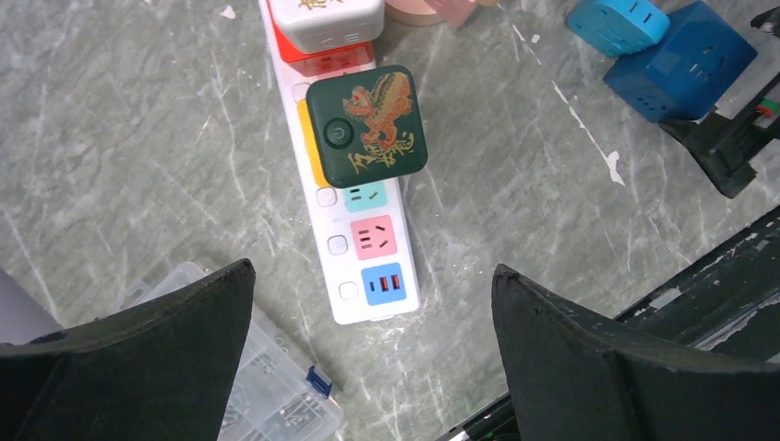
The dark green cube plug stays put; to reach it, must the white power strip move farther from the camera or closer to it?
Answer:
closer
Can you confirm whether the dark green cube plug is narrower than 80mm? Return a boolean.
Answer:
true
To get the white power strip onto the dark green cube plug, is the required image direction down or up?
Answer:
up
